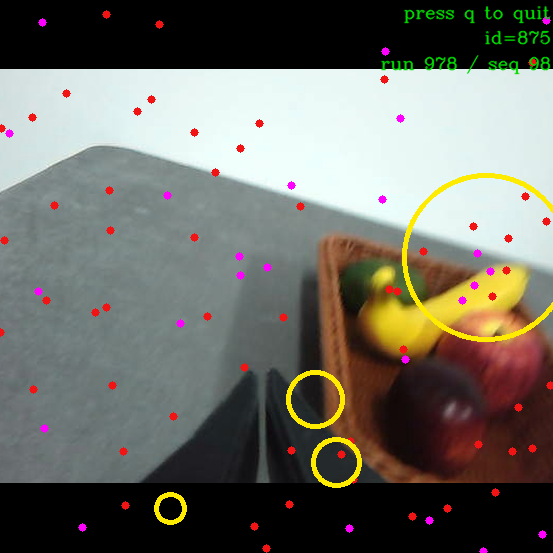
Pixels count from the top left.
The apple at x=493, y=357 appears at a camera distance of 33.4 centimetres.
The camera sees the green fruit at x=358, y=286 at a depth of 42.1 centimetres.
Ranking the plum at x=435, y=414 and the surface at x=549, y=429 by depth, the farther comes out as the surface at x=549, y=429.
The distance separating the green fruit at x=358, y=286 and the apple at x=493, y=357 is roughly 12.5 centimetres.
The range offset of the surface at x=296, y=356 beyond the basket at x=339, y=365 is 10.0 centimetres.
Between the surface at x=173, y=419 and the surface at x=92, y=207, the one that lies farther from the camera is the surface at x=92, y=207.
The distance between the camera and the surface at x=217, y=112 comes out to 68.6 centimetres.
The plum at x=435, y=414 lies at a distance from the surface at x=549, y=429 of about 11.6 centimetres.
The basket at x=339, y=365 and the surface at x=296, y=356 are 10.3 centimetres apart.
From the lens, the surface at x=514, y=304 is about 42.5 centimetres away.
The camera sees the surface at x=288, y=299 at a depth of 46.1 centimetres.
